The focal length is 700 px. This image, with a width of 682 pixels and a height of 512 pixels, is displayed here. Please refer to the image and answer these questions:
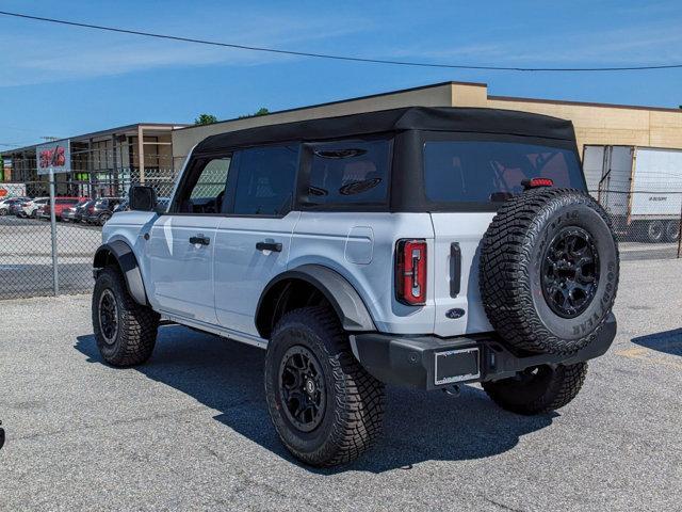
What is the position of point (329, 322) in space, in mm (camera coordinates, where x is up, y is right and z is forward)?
(-374, -63, 3955)

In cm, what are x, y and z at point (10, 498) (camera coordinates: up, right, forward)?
(-126, -172, 366)

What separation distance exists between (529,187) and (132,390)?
351 cm

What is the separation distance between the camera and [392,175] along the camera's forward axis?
379 cm

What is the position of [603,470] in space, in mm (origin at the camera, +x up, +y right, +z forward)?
(-1232, 1507, 4043)

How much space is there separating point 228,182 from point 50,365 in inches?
107

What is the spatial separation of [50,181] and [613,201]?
62.4 feet

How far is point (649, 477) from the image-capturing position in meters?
3.96

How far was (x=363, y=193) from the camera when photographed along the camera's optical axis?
400 centimetres

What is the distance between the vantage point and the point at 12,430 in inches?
185

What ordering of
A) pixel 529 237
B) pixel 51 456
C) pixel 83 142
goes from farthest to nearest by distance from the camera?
pixel 83 142 → pixel 51 456 → pixel 529 237

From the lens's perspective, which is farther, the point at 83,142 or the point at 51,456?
the point at 83,142

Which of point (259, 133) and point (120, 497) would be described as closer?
point (120, 497)

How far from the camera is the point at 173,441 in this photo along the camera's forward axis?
14.8ft

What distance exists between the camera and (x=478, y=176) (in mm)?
4098

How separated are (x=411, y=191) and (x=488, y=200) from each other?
0.61m

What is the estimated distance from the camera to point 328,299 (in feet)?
12.7

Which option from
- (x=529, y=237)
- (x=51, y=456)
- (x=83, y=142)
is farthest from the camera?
(x=83, y=142)

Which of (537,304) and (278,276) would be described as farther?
(278,276)

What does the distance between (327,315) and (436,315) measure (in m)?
0.67

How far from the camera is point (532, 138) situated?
14.7ft

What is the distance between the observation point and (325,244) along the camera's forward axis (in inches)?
158

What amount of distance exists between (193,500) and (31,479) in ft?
3.23
